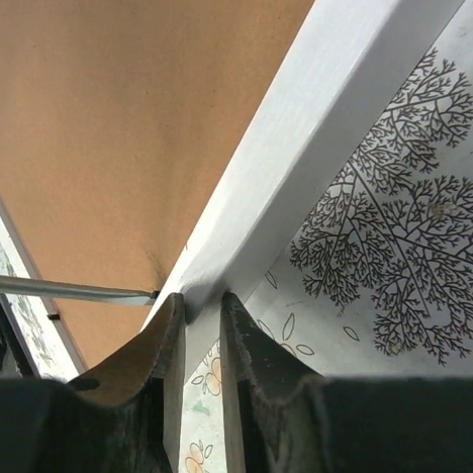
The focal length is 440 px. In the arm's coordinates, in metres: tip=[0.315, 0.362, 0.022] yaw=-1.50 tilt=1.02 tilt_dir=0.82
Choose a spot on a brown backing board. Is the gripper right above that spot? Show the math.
Brown backing board: at (105, 90)
Going straight down, the gripper lands at: (243, 289)
Error right in the picture ≈ -0.056 m
Error up in the picture ≈ 0.074 m
Picture right, in the arm's axes = (cos(yaw), sin(yaw)) = (cos(-1.50), sin(-1.50)) = (0.071, -0.997)
Picture up, in the arm's axes = (-sin(yaw), cos(yaw)) = (0.997, 0.071)
Move = error right * picture right + error up * picture up = -0.056 * (0.071, -0.997) + 0.074 * (0.997, 0.071) = (0.070, 0.061) m
Goal = tip + move = (0.315, 0.362) + (0.070, 0.061) = (0.385, 0.423) m
Length of the move = sqrt(0.070^2 + 0.061^2) = 0.093 m
Lined up (within 0.02 m)? 0.093 >= 0.02, so no
